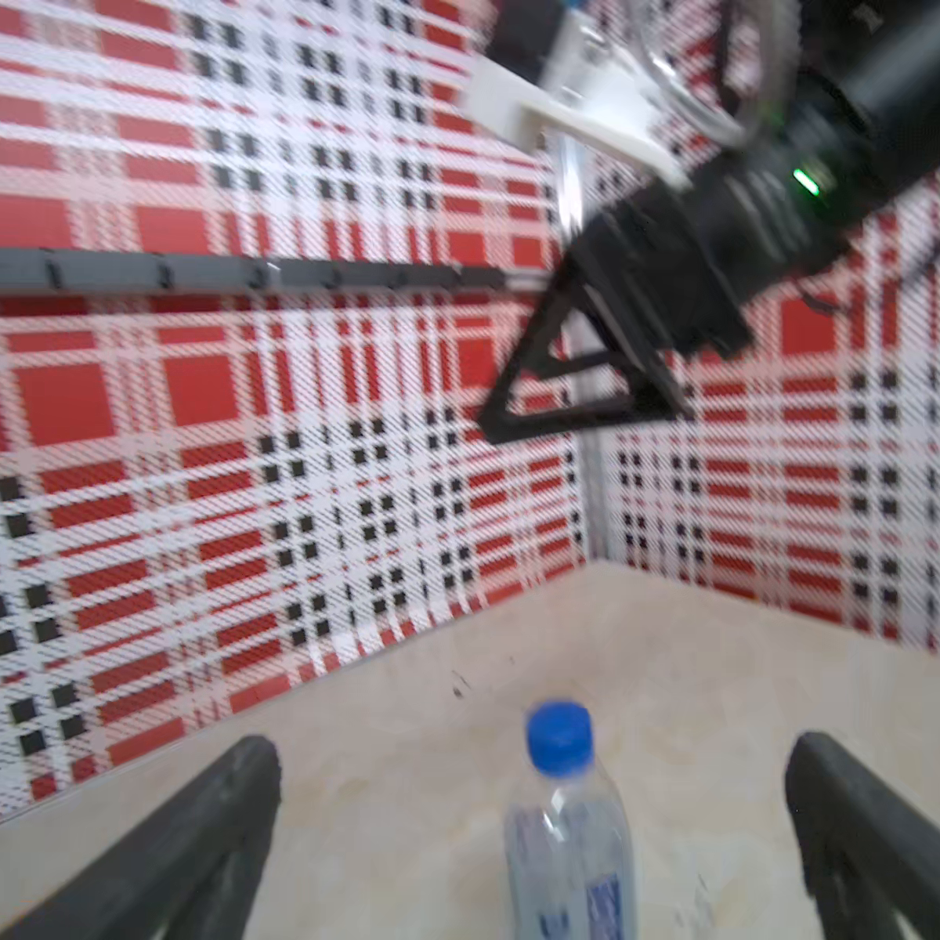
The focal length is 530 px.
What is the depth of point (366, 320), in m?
0.678
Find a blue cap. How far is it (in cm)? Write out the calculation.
Location: (559, 732)
Opposite edges: (527, 741), (592, 735)
Apparent span = √((592 - 527)² + (741 - 735)²) = 65 px
Actual span ≈ 3.1 cm
Depth = focal length × actual span / apparent span = 530 × 3.1 / 65 = 25.3 cm
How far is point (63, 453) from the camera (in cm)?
50.9
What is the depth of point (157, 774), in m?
0.500
